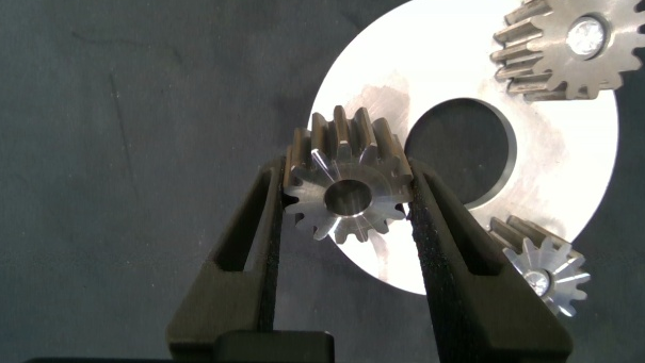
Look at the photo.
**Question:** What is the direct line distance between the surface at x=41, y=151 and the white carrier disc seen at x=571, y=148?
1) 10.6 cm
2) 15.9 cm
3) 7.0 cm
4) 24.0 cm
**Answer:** 4

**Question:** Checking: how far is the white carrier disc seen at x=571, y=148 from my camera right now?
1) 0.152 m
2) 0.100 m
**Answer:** 1

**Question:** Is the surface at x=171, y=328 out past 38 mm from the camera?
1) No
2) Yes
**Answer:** 2

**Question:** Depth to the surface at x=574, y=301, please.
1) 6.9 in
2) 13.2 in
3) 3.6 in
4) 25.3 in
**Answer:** 1

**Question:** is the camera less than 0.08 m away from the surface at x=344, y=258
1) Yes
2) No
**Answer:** 2

